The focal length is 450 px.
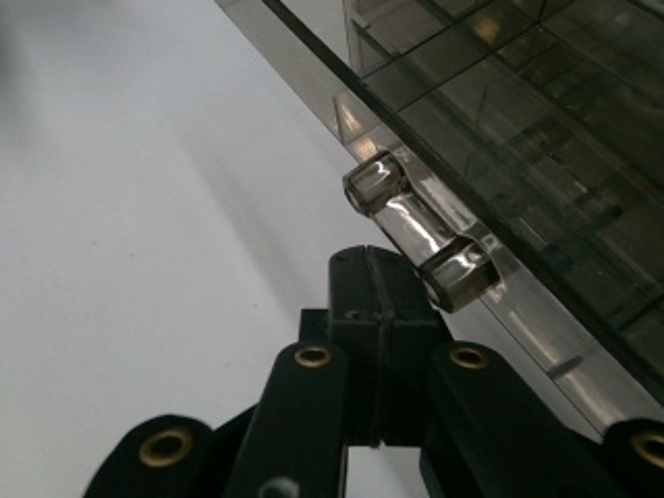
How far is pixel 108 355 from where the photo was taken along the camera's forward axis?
18.3 cm

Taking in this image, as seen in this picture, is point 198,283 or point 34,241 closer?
point 198,283

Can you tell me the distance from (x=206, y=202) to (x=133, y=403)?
0.091 metres

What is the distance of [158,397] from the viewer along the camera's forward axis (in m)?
0.172

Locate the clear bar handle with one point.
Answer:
[420, 231]

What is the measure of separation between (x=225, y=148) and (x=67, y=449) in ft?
0.474

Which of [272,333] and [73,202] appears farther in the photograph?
[73,202]

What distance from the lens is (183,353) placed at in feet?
0.584

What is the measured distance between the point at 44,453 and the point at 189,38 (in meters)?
0.223

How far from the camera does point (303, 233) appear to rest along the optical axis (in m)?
0.192

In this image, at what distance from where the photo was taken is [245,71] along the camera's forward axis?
0.239m

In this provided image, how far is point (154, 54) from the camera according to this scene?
258mm

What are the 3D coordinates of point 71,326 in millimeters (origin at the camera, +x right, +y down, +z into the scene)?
(-113, 34, 192)

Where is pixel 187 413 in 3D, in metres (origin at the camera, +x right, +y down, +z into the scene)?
(-0.054, 0.062, 0.168)

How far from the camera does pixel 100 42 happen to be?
0.890ft

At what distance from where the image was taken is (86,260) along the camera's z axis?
205mm

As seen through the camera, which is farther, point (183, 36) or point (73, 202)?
point (183, 36)

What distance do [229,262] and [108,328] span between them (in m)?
0.058
